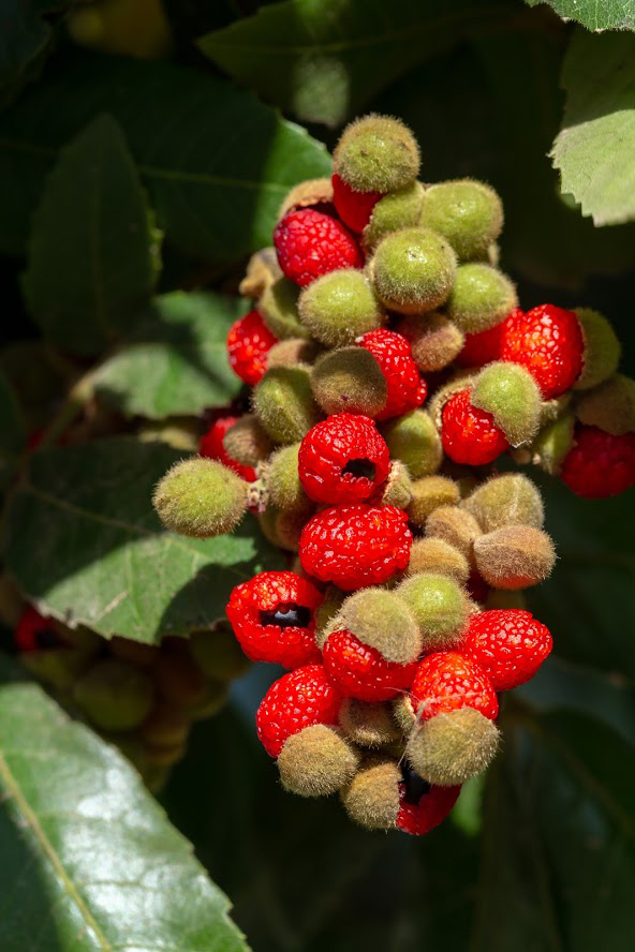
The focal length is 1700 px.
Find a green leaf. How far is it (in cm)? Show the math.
Pixel: (90, 243)
Opposite edges: (82, 353), (103, 115)
Size in pixels = sqrt((103 - 82)^2 + (353 - 115)^2) = 239 px
Physical size ≈ 4.1 cm
Depth = focal length * physical size / size in pixels = 1700 * 4.1 / 239 = 29.2 cm
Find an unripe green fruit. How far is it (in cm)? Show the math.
Pixel: (201, 499)
Opposite edges: (152, 497), (247, 499)
Size in pixels = sqrt((247 - 152)^2 + (499 - 497)^2) = 95 px
Physical size ≈ 1.2 cm
Depth = focal length * physical size / size in pixels = 1700 * 1.2 / 95 = 21.5 cm
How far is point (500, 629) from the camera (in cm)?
21.8
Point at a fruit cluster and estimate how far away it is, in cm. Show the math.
Pixel: (132, 684)
Opposite edges: (14, 645), (220, 708)
Size in pixels = sqrt((220 - 14)^2 + (708 - 645)^2) = 215 px
Physical size ≈ 3.5 cm
Depth = focal length * physical size / size in pixels = 1700 * 3.5 / 215 = 27.7 cm
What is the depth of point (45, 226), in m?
0.288
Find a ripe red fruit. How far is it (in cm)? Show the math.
Pixel: (355, 545)
Opposite edges: (299, 553), (411, 537)
Size in pixels = sqrt((411 - 299)^2 + (553 - 537)^2) = 113 px
Physical size ≈ 1.4 cm
Depth = focal length * physical size / size in pixels = 1700 * 1.4 / 113 = 21.1 cm
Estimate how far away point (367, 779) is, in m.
0.214
